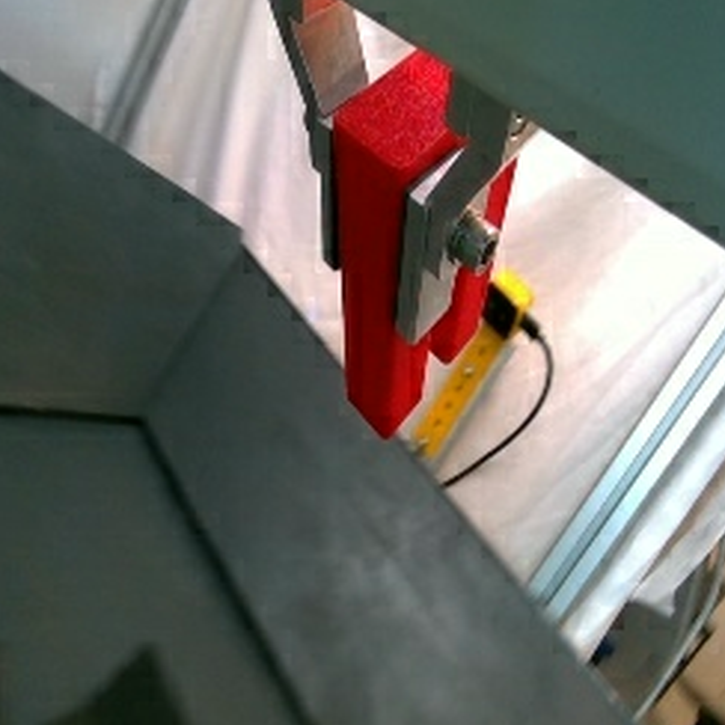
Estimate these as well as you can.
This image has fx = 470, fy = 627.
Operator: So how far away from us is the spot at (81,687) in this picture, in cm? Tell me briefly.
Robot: Maybe 27.0 centimetres.
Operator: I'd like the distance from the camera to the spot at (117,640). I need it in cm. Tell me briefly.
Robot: Estimated at 30.7 centimetres.
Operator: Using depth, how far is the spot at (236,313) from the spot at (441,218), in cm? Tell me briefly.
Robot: Just about 47.1 centimetres.
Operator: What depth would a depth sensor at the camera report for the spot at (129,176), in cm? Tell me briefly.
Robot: It's about 47.3 centimetres away.
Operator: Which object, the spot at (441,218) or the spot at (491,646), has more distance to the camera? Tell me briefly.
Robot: The spot at (491,646) is further.
